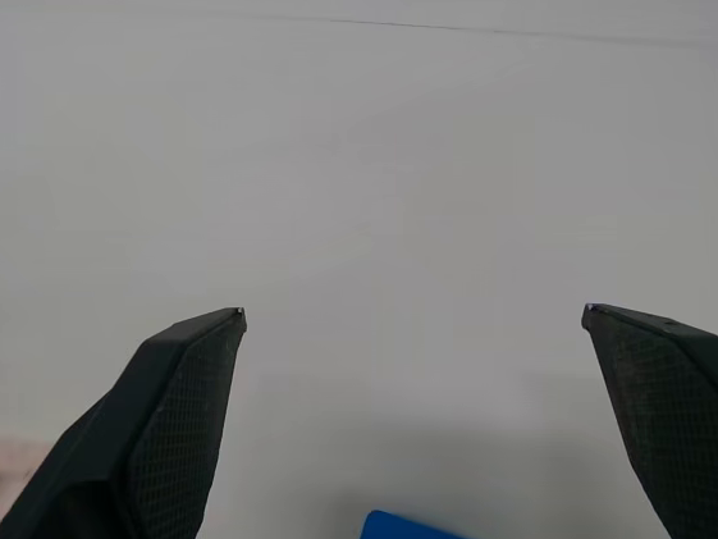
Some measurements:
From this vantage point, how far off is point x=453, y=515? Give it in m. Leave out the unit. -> 0.118
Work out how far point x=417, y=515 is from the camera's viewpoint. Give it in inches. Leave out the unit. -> 4.6
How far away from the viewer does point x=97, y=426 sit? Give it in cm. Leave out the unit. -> 6.2
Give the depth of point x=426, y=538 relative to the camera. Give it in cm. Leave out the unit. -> 11.4
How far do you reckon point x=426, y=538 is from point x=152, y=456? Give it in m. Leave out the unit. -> 0.076
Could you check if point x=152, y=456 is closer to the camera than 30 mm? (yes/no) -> no
